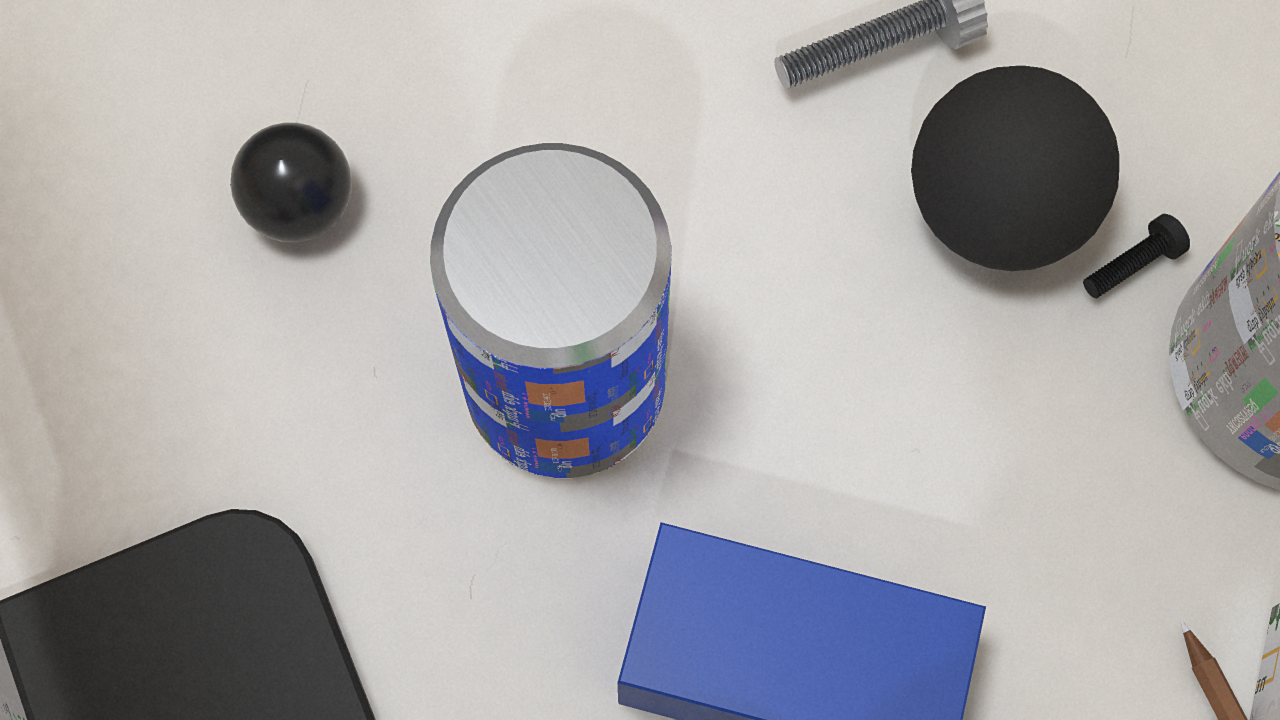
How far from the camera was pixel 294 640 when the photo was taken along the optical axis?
1.956ft

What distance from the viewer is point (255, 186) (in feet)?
2.03

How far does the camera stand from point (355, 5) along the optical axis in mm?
679

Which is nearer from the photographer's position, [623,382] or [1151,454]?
[623,382]

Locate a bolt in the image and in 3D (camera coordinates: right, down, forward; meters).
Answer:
(1141, 254), at (0.167, -0.035, 0.638)

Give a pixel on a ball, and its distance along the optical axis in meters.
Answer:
(1015, 168), 0.590 meters

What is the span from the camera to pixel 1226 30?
677 mm

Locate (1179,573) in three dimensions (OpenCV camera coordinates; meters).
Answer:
(0.173, 0.069, 0.614)

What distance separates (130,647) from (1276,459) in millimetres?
362

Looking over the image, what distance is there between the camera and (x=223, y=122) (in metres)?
0.66

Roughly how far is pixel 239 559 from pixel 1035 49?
325mm

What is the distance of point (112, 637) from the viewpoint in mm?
596

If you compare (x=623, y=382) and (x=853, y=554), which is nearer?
(x=623, y=382)

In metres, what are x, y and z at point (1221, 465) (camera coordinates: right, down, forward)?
(0.190, 0.035, 0.626)

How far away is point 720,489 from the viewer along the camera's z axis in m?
0.62

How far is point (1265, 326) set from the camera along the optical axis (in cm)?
54.5

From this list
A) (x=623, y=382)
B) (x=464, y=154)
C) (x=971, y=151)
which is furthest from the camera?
(x=464, y=154)

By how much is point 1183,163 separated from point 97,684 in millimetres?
400

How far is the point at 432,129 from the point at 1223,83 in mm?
277
